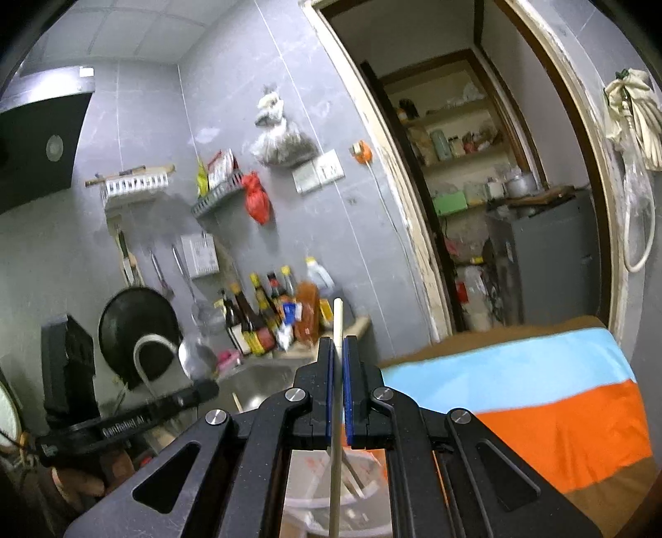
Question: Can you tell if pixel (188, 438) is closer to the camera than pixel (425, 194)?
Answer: yes

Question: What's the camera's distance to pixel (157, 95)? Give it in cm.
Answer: I'd estimate 76.7 centimetres.

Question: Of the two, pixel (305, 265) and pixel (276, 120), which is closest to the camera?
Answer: Pretty sure it's pixel (276, 120).

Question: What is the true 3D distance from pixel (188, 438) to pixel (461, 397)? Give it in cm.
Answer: Best guess: 40.7 centimetres.

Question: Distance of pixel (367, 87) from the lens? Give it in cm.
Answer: I'd say 64.1 centimetres.

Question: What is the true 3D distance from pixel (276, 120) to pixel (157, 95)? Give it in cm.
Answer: I'd say 79.2 centimetres.

